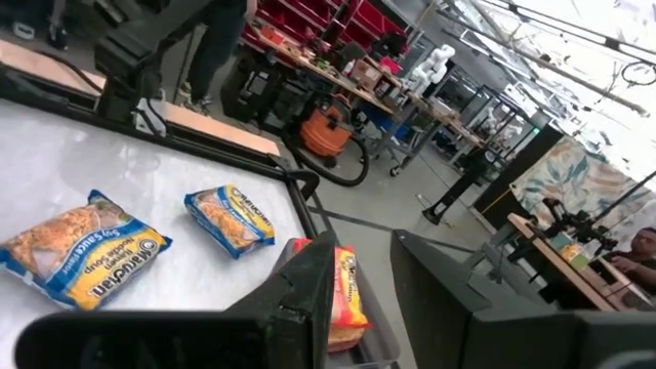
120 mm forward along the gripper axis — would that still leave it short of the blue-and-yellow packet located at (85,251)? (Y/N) Y.
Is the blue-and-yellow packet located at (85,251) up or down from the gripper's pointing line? down
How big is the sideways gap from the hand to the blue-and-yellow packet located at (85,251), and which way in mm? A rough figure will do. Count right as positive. -274
